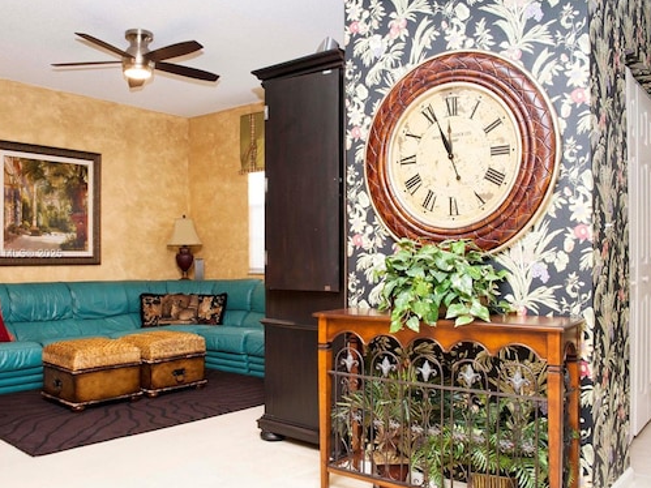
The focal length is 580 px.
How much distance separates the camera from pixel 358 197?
3.22 metres

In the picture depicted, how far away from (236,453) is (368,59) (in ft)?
7.72

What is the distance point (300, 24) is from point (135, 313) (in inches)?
145

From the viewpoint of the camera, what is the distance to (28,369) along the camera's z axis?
4916 mm

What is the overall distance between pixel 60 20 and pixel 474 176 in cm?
341

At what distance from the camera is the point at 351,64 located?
3.27 metres

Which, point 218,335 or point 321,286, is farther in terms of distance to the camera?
point 218,335

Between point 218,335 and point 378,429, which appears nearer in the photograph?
point 378,429

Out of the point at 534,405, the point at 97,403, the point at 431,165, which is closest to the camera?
the point at 534,405

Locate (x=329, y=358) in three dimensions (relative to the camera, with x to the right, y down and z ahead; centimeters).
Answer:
(2, 55, 279)

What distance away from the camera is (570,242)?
8.34 ft

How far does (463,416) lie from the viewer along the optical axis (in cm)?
270

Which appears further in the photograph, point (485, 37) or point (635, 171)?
point (635, 171)

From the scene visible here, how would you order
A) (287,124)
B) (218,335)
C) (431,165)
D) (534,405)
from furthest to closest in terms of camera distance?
(218,335) > (287,124) > (431,165) > (534,405)

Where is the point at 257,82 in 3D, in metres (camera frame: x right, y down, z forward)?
(-0.70, -1.66, 6.02)

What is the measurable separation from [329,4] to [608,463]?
10.9 feet

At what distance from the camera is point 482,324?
7.66 feet

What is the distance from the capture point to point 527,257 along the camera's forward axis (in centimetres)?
265

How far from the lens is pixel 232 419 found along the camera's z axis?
13.4ft

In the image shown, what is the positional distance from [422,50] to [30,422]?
350cm

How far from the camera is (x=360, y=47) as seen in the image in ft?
10.6

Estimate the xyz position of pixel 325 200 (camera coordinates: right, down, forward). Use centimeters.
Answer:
(0, -25, 336)

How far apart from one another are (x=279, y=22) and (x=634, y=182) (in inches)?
109
